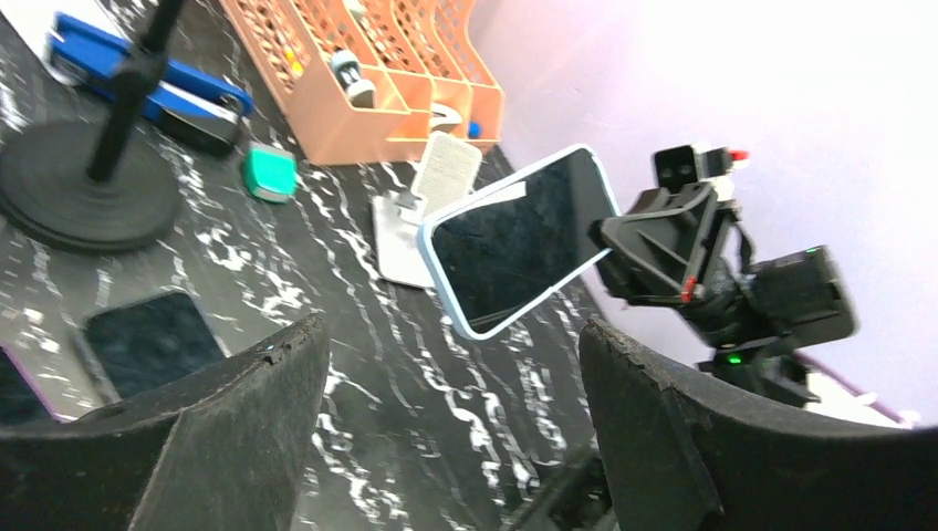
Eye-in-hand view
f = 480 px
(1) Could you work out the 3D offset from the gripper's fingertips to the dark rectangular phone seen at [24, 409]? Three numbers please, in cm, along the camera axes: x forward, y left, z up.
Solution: (11.2, 23.8, -5.9)
